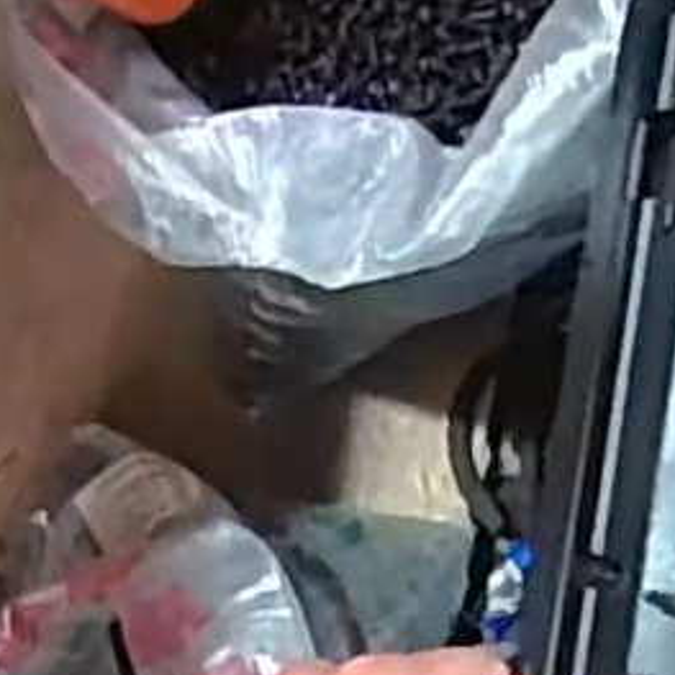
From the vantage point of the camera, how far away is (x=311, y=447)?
786 millimetres

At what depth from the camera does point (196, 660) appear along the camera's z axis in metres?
0.634

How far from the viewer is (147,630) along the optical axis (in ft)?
2.036

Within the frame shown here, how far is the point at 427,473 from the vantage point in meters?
0.795

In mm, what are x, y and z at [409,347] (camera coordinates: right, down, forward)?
(35, 6, 786)

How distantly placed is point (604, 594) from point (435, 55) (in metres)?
0.277

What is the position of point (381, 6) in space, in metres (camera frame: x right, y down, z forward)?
(0.016, -0.131, 0.647)

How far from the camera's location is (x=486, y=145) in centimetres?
52.9

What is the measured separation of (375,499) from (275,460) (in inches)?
2.15

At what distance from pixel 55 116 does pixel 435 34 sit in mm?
170

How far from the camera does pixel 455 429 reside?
79.3cm

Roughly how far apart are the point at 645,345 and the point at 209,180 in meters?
0.171

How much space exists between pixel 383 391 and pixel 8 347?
0.195m

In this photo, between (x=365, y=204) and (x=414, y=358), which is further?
(x=414, y=358)

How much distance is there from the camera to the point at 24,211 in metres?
0.797

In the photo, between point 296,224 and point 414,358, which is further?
point 414,358

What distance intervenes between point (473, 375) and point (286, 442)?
0.098 m

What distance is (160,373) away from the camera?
794 mm

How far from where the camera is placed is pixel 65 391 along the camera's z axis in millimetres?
790

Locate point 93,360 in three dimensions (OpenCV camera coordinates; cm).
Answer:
(-12.4, 1.1, 79.4)
